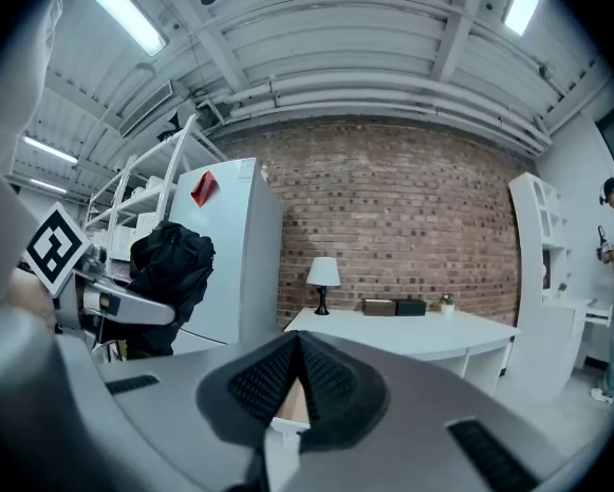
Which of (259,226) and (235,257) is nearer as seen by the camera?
(235,257)

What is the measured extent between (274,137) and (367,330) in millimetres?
1775

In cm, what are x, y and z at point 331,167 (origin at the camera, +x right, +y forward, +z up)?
(20.5, 125.2, 65.3)

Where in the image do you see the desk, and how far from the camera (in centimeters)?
(405, 334), 61.8 centimeters

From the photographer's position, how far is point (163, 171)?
1099 mm

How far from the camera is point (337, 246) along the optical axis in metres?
1.146

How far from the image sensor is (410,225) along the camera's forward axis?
1083mm

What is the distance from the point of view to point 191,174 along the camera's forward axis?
2.320ft

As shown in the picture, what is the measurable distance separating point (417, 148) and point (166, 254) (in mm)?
1787

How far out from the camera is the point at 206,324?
57.6 cm

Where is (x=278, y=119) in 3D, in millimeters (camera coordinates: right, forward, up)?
(-295, 1442, 1366)

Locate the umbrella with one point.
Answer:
[169,271]

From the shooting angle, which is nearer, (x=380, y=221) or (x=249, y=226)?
(x=249, y=226)

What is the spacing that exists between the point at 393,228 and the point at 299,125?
1322mm

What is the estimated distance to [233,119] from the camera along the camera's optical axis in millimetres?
1310

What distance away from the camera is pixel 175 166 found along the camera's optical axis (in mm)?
726

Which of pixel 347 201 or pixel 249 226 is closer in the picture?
pixel 249 226

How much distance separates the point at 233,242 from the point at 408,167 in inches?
56.33

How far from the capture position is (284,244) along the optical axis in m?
1.208
